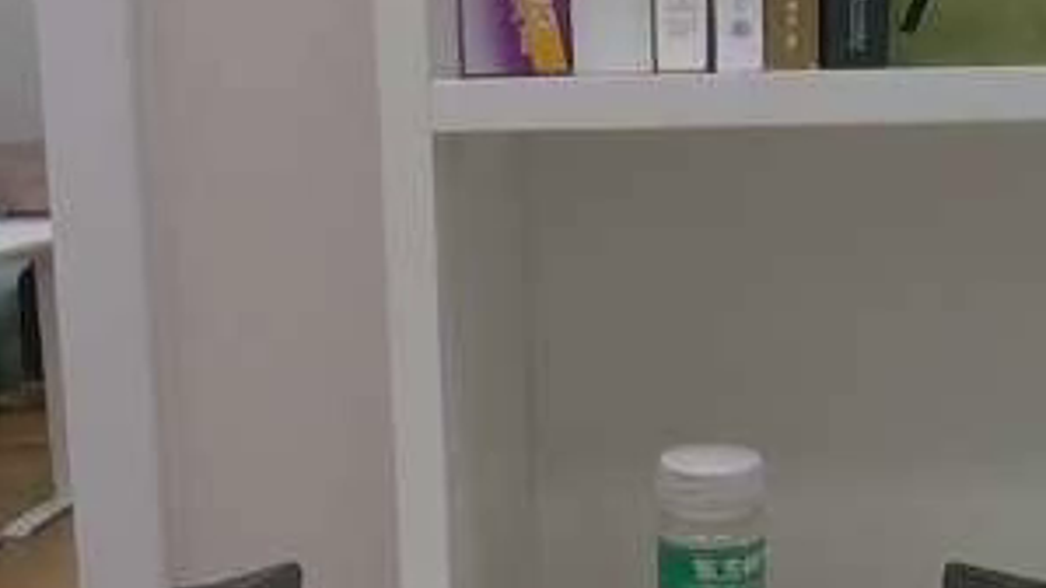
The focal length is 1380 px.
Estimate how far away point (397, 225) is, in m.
0.476
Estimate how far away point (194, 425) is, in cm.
76.2
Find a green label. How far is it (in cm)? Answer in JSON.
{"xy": [701, 579], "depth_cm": 50.2}
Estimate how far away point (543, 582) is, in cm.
74.1
